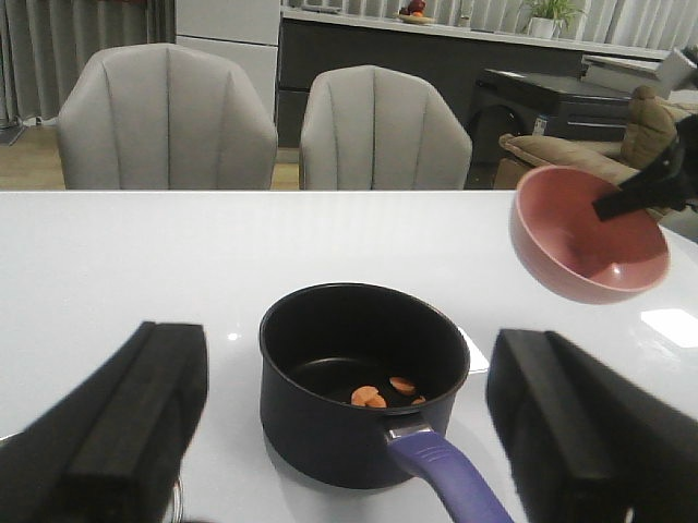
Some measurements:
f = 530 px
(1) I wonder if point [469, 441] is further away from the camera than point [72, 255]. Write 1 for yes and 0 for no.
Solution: 0
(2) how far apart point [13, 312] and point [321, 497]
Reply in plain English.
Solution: It comes to 38 cm.
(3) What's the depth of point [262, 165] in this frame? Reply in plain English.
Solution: Depth: 131 cm.
